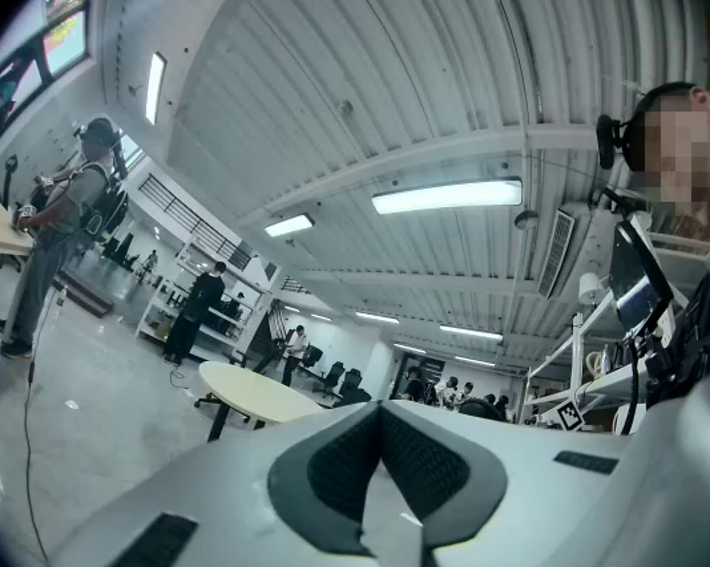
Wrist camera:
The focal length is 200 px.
how much further is the point at (247, 279) than the point at (190, 318) from the cam
(Unit: metres) Round it.
=> About 1.2 m.
how much further is the point at (556, 340) than the point at (500, 218) from the cam
(Unit: metres) Round it.
=> About 1.2 m.
how much further is the point at (386, 256) than the point at (533, 286) from the cam
(Unit: metres) Round it.
=> About 1.1 m.
Depth reading at the point at (517, 331)? (Unit: metres) Round it.
=> About 3.4 m.
how far is it the point at (517, 331) to the point at (190, 318)
(Unit: metres) Round it.
=> About 6.2 m.
